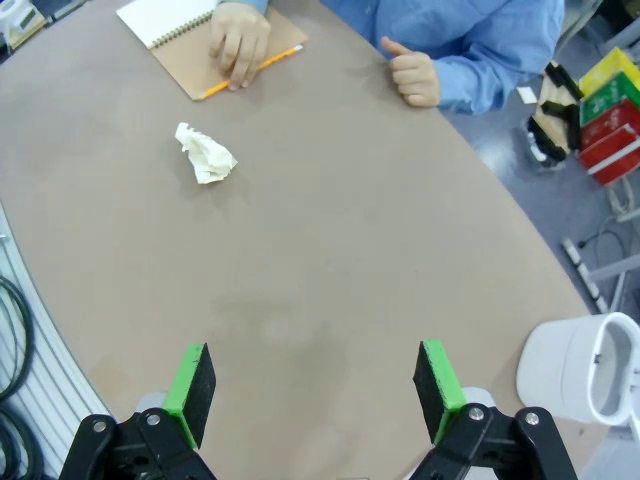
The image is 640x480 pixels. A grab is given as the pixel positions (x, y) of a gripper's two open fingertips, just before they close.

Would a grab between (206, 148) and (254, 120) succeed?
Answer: No

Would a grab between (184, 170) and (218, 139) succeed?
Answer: Yes

